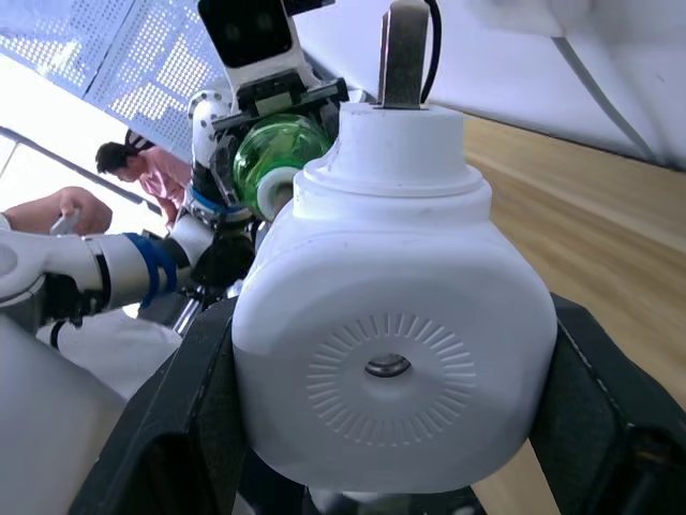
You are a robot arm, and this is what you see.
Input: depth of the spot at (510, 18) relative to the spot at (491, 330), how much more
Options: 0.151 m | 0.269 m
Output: 0.269 m
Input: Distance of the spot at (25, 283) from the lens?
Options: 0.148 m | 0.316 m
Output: 0.316 m
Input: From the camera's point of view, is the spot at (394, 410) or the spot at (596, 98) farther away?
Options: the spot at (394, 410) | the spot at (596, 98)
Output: the spot at (596, 98)
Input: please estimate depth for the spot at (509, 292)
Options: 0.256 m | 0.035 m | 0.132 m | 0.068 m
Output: 0.068 m
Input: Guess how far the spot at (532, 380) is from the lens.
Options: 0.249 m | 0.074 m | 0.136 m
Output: 0.074 m
